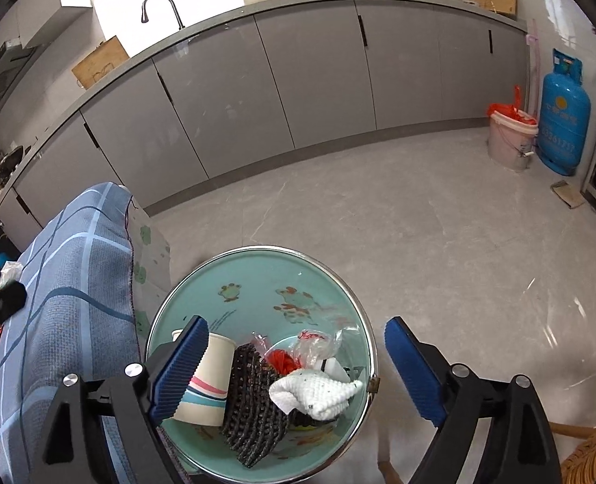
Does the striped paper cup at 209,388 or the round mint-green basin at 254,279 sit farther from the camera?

The round mint-green basin is more distant.

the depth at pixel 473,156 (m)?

Estimated at 0.933 m.

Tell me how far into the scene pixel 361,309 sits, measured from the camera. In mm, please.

Maybe 180 mm.

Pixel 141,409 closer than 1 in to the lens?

no

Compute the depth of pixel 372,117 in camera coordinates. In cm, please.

Around 103.1 cm.

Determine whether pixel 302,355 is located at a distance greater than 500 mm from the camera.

no

